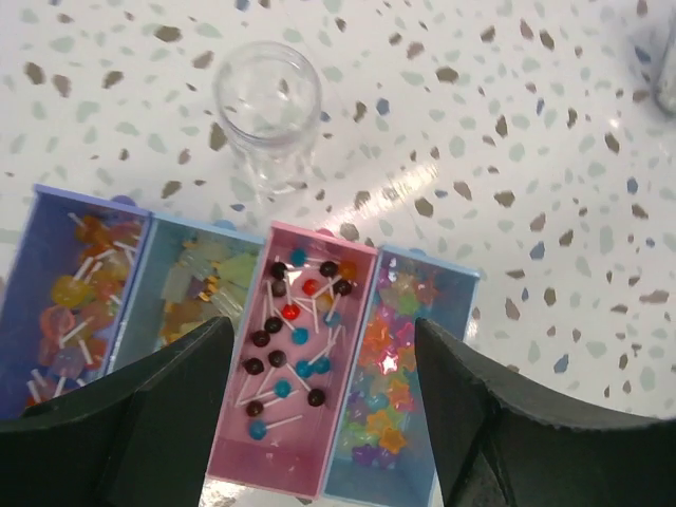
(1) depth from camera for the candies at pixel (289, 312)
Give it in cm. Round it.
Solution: Its depth is about 33 cm.
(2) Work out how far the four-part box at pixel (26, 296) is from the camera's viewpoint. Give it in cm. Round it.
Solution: It's 27 cm away.
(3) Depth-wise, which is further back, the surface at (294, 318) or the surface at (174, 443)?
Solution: The surface at (294, 318) is deeper.
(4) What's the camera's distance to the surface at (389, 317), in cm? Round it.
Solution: It's about 34 cm away.
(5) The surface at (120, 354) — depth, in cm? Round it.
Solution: Depth: 26 cm.
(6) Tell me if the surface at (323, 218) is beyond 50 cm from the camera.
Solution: no
